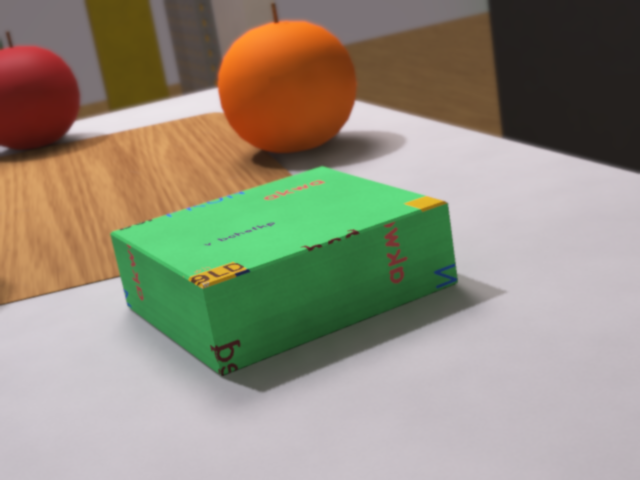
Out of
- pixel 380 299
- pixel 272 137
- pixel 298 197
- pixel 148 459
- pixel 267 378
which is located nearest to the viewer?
pixel 148 459

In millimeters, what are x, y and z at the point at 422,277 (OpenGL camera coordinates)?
(32, -12, -323)

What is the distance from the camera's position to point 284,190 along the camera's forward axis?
1.191ft

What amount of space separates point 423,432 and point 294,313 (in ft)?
0.22

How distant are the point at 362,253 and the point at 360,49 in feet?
16.41

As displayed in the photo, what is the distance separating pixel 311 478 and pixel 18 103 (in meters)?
0.44

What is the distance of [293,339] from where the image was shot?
0.30 meters

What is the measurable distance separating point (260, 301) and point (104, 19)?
10.119ft

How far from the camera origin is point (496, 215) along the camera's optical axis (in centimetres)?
38.9

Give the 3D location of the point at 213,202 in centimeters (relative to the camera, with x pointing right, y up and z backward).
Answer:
(-3.7, 1.3, -36.3)

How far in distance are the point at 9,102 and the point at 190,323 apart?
14.14 inches

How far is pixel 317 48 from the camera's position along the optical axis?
49.9 cm

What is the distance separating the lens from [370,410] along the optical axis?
0.26m

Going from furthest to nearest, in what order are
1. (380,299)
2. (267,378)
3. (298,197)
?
(298,197) > (380,299) > (267,378)

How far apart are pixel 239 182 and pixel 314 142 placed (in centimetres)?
4.7

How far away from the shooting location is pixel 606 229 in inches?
14.03

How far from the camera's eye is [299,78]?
493 millimetres

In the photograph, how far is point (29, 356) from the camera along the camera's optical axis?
332 mm

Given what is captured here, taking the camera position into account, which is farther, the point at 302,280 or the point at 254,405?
the point at 302,280

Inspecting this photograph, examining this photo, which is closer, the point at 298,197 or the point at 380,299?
the point at 380,299

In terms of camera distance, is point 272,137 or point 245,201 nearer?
point 245,201

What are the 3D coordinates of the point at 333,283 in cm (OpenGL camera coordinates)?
(0.4, -1.3, -30.7)

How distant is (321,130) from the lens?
50.9 centimetres
